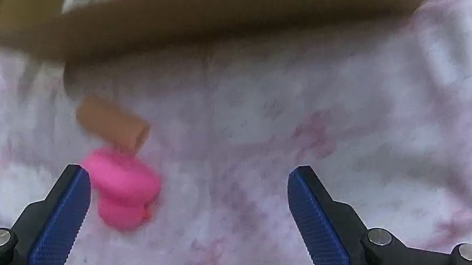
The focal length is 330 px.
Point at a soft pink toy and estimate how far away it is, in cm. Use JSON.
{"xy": [126, 184], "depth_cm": 17.2}
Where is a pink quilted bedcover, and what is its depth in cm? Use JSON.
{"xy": [471, 119], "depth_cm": 12.2}
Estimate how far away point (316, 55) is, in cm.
17.6
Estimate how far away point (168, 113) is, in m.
0.209
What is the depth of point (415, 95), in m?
0.141
